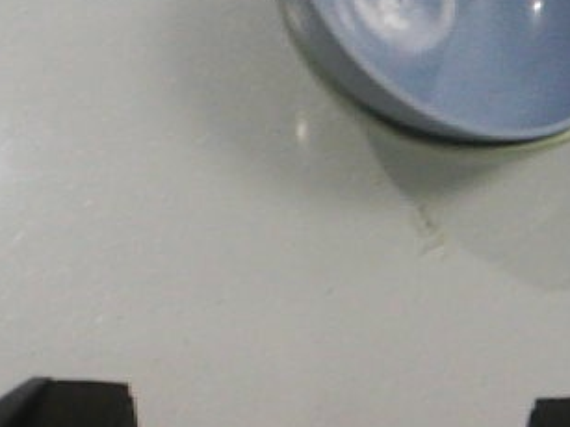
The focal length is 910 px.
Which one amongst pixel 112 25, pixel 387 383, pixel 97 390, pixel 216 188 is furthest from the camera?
pixel 112 25

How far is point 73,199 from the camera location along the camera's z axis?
347 mm

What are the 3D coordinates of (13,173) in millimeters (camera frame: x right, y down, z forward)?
(-101, -15, 351)

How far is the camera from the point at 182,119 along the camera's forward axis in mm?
354

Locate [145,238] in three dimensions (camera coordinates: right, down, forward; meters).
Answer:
(-0.051, 0.009, 0.340)

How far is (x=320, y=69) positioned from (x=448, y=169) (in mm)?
79

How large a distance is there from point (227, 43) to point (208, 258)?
88mm

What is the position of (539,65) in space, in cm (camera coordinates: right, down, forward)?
(9.2, -5.3, 32.7)

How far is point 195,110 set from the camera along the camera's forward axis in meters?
0.355

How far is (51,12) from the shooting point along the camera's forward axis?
14.64 inches

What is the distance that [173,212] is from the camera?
1.124 feet

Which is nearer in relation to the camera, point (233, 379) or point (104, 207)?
point (233, 379)

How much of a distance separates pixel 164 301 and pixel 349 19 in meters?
0.122

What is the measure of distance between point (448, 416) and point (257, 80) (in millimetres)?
147

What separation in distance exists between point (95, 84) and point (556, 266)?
0.188 m

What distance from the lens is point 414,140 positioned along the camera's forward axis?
0.925 ft

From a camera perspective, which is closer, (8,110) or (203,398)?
(203,398)

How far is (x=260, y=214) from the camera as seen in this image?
0.340 meters

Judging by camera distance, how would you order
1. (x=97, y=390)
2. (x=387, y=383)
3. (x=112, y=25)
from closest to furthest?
(x=97, y=390)
(x=387, y=383)
(x=112, y=25)

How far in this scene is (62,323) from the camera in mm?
332

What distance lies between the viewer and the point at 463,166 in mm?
341

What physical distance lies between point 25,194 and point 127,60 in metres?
0.065
